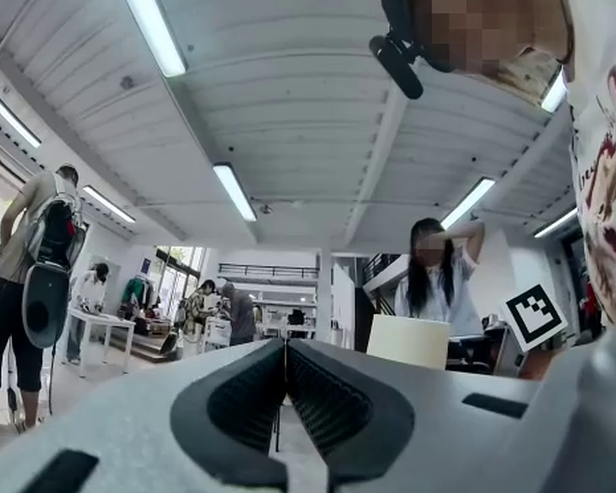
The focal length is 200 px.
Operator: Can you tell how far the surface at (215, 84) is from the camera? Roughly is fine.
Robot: about 138 centimetres
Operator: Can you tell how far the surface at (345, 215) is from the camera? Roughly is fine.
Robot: about 354 centimetres
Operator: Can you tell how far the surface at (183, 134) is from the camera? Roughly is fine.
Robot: about 184 centimetres
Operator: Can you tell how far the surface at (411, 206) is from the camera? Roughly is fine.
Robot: about 303 centimetres
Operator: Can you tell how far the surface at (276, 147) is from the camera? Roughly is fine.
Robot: about 215 centimetres
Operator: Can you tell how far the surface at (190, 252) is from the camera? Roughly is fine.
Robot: about 505 centimetres
